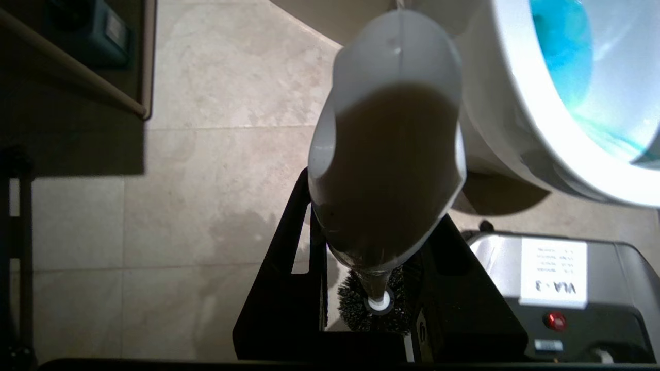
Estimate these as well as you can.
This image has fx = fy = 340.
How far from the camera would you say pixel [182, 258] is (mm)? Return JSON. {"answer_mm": 747}
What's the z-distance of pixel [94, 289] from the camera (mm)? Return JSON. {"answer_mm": 736}
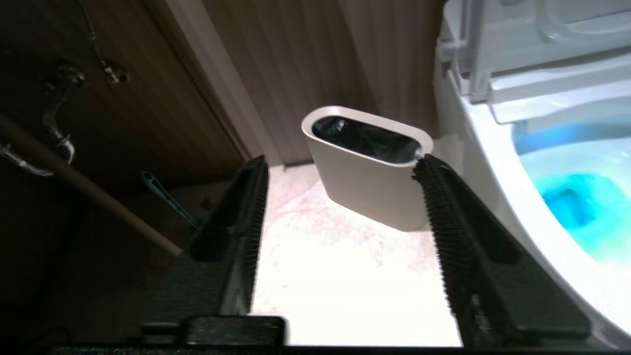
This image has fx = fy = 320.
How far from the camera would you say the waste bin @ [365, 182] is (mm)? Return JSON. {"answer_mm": 790}
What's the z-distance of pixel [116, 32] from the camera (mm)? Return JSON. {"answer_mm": 728}
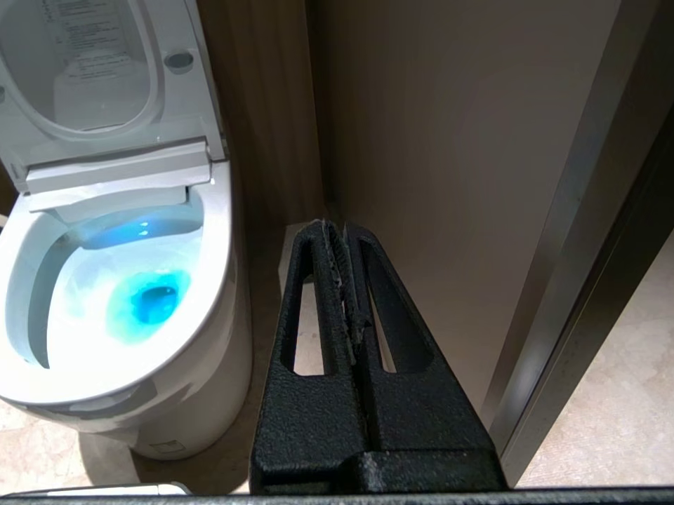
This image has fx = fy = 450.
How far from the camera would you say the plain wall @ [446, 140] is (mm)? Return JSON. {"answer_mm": 343}
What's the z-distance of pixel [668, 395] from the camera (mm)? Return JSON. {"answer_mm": 866}
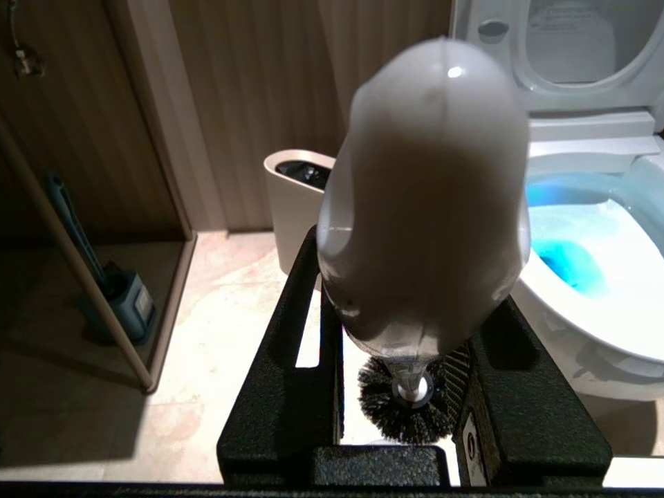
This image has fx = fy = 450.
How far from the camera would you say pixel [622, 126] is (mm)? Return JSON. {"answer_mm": 733}
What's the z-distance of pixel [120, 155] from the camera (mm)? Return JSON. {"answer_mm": 1060}
